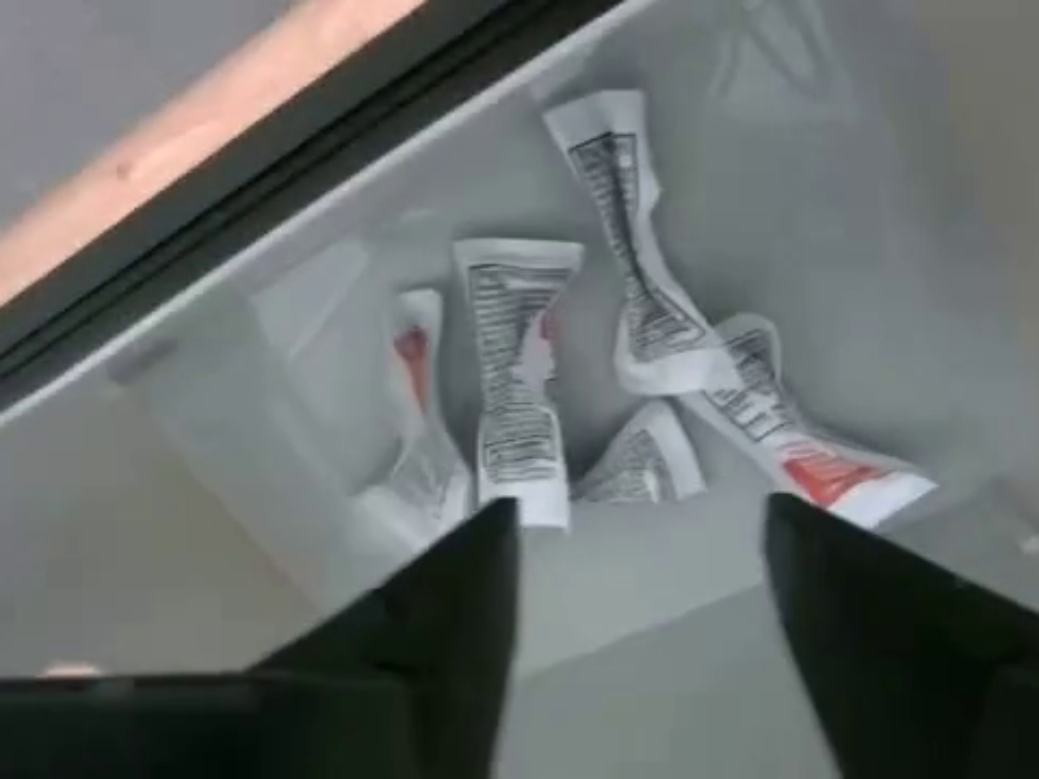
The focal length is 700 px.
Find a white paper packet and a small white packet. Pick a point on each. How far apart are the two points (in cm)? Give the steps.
White paper packet: at (646, 472), depth ≈ 16.1 cm
Small white packet: at (669, 353), depth ≈ 14.6 cm
Gap across the image ≈ 2.7 cm
Depth gap = 16.1 − 14.6 = 1.5 cm
Total distance = √(gap across the image² + depth gap²) = √(2.7² + 1.5²) = 3.1 cm
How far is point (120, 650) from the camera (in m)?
0.133
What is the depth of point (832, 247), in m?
0.135
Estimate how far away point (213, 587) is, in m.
0.156
